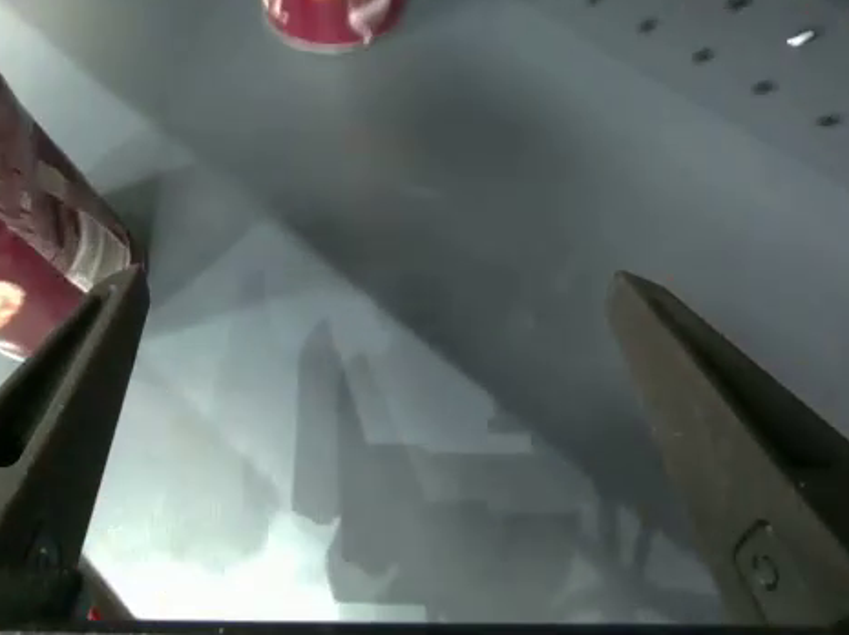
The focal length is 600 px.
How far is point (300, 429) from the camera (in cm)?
21.5
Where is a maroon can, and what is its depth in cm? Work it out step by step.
Position in the image: (331, 13)
Edges: (267, 15), (398, 15)
Apparent size = 398 − 267 = 131 px
Real size ≈ 5.9 cm
Depth = focal length × real size / apparent size = 600 × 5.9 / 131 = 27.0 cm
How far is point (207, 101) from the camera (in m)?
0.272
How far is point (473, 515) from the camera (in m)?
0.200
